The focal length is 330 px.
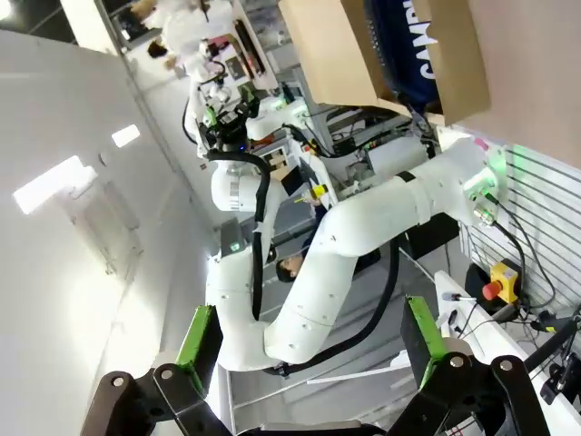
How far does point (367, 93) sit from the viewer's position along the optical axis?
401mm

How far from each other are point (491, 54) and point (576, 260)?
418 mm

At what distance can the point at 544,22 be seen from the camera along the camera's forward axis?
0.653ft

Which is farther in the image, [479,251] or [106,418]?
[479,251]

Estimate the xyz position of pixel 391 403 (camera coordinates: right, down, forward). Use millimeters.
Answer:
(857, 1513, 2435)

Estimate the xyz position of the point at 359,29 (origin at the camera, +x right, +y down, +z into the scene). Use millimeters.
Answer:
(83, -233, 343)

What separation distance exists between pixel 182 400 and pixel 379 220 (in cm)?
48.0

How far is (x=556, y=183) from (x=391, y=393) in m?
2.603

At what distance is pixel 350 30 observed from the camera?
0.346m

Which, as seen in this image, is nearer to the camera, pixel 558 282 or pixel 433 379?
pixel 433 379

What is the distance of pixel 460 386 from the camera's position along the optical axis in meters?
0.081

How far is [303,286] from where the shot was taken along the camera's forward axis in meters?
0.577

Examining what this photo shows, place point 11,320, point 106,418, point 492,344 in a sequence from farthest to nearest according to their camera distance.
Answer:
point 11,320
point 492,344
point 106,418

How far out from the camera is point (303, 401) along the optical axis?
2747 mm

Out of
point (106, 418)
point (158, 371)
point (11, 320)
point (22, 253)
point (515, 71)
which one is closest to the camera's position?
point (106, 418)

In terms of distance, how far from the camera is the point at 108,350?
1.844 metres

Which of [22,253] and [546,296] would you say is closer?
[546,296]

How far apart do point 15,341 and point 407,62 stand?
1919 mm

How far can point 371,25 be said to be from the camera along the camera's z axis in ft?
1.074

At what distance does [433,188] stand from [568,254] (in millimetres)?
300

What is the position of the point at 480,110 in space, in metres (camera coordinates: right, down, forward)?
(0.239, -0.144, 0.351)

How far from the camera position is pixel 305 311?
56.7 centimetres

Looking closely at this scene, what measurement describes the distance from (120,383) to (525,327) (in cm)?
83.7
